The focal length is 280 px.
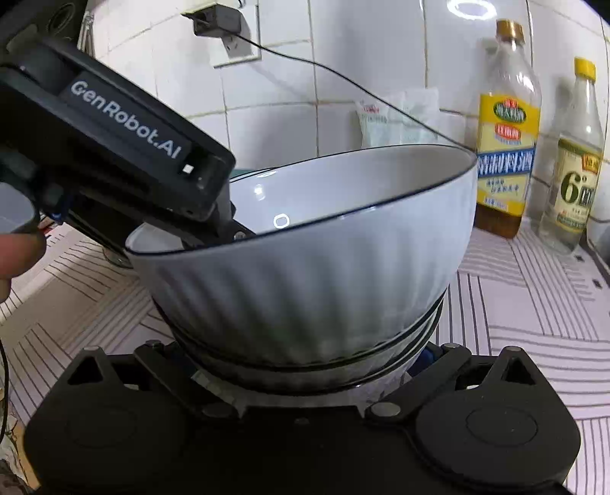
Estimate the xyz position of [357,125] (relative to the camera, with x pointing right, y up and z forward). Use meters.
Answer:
(0.077, 0.188, 0.352)

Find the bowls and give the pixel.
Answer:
(305, 274)

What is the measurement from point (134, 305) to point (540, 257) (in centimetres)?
43.0

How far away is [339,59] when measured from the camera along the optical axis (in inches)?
11.92

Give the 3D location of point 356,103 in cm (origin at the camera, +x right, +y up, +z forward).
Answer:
(7.0, 20.3, 31.6)

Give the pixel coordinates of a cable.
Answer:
(348, 79)

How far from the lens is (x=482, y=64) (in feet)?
0.766

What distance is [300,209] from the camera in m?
0.166

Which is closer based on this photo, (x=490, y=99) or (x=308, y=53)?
(x=490, y=99)

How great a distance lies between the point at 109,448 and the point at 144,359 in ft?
0.135

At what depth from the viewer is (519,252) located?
9.77 inches

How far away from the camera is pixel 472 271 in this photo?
0.232 m

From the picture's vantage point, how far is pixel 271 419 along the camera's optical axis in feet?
0.181

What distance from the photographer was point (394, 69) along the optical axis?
0.287 metres

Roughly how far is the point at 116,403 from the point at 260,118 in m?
0.428

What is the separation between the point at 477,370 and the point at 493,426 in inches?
1.46

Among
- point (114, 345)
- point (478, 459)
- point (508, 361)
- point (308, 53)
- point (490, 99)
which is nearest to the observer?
point (478, 459)

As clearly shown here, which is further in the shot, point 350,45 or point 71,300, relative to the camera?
point 350,45

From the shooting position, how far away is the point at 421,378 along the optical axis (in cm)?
6.8
